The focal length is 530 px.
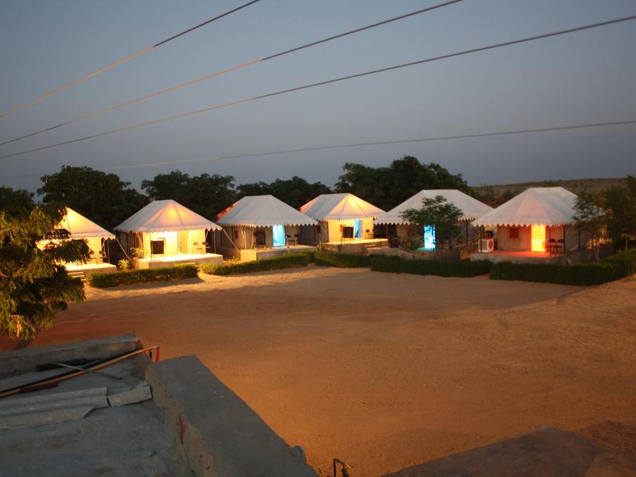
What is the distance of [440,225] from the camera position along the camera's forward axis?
76.3 ft

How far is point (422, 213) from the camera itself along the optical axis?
77.8ft

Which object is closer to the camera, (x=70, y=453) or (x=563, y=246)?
(x=70, y=453)

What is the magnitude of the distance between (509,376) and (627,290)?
31.7ft

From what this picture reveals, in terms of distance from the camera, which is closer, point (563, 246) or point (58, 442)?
point (58, 442)

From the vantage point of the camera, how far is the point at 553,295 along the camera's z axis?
15183mm

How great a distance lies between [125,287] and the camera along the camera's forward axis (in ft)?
64.7

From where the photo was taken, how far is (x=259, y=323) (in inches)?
487

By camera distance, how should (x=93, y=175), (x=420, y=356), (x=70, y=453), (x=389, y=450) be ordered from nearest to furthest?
(x=70, y=453) → (x=389, y=450) → (x=420, y=356) → (x=93, y=175)

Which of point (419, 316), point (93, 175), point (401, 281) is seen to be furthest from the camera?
point (93, 175)

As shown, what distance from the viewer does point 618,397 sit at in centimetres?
703

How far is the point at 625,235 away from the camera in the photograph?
21467 millimetres

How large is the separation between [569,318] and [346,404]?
7.29 m

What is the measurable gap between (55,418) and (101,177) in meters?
27.2

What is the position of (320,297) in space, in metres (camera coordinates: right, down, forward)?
(0.06, 1.79, 15.91)

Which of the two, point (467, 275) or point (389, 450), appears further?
point (467, 275)

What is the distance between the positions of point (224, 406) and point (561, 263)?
62.5 feet

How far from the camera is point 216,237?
30442 millimetres

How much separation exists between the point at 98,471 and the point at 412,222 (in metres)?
21.9

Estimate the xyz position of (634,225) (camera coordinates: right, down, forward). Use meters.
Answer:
(12.65, -0.50, 21.16)

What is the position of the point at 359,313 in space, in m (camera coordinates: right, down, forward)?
(1.04, 1.91, 13.35)

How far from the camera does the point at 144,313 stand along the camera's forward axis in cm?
1387

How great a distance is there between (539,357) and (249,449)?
7463 millimetres
